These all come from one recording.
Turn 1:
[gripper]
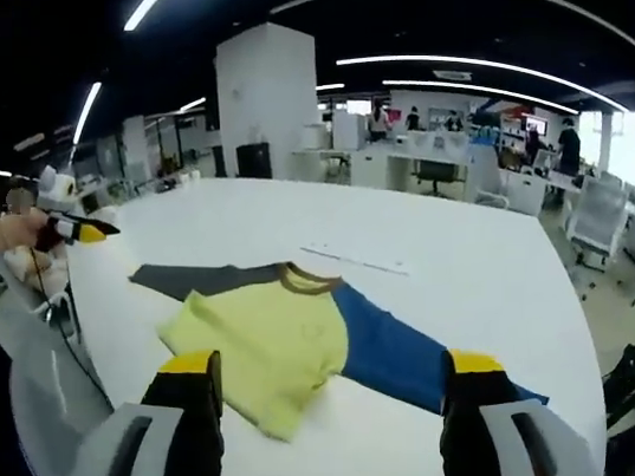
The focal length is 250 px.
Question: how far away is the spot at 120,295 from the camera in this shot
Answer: 49 centimeters

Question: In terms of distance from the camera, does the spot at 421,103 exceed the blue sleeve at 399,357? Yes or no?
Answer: yes

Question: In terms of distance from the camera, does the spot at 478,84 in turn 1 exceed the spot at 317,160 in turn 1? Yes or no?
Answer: yes

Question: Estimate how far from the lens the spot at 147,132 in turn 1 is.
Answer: 440 centimeters

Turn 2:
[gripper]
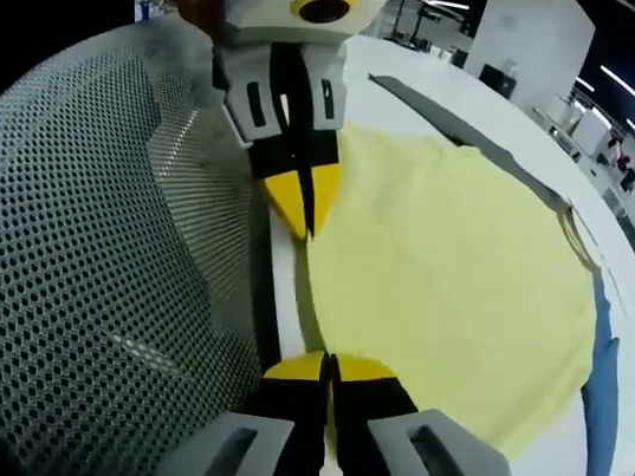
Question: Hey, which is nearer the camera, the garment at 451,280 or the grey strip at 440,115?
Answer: the garment

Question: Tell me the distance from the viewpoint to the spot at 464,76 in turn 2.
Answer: 92 centimeters

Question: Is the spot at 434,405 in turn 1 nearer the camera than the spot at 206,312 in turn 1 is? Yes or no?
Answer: yes

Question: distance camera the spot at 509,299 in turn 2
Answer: 16 centimeters

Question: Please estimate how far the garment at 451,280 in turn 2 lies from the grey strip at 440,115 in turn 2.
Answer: 36 centimeters

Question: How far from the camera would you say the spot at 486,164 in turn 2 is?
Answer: 28 centimeters

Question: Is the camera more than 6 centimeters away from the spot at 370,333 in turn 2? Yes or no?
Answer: yes

